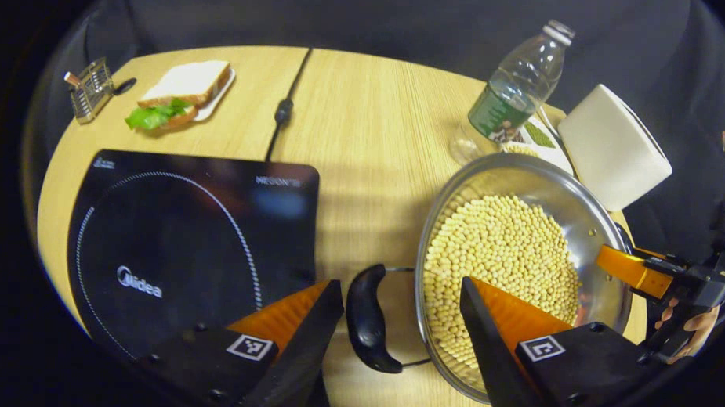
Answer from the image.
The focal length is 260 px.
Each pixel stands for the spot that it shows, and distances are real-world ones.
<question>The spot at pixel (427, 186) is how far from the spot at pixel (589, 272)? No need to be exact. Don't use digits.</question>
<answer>Twenty-five centimetres.</answer>
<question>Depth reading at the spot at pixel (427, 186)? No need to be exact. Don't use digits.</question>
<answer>Twenty-six centimetres.</answer>
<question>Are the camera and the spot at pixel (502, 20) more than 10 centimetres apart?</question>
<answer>Yep.</answer>
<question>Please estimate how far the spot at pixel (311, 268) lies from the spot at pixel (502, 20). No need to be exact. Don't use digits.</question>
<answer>Fifty-one centimetres.</answer>
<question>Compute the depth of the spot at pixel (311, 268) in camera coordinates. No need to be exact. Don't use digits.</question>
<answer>Sixteen centimetres.</answer>
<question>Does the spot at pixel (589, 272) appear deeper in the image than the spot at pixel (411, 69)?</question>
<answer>Nope.</answer>
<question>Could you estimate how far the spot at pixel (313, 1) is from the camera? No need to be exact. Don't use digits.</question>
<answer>Twenty-seven centimetres.</answer>
